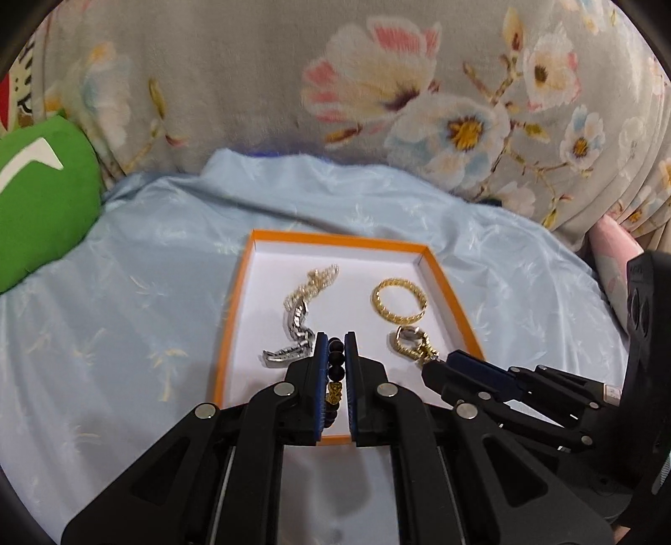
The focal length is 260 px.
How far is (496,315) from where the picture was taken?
26.2 centimetres

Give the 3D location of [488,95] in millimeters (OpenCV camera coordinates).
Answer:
(232, -269, 271)

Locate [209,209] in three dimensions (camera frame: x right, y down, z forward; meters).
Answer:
(-0.163, -0.081, 0.298)

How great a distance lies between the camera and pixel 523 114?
287mm

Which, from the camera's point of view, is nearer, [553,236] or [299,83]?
[299,83]

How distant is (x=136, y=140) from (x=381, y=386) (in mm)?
461

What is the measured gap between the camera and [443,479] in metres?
0.041

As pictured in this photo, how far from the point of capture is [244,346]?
0.194 m

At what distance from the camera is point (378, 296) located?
0.255 meters

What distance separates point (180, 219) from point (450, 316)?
336mm

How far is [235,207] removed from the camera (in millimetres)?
306

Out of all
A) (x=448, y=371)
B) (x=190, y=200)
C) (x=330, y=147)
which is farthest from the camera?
(x=330, y=147)

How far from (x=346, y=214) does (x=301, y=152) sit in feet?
0.441

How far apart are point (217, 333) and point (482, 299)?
0.948ft

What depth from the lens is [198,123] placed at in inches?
11.41

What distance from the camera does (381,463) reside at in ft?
0.459

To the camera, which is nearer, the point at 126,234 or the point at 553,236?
the point at 126,234

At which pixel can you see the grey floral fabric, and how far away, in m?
(260, 76), 0.256 m
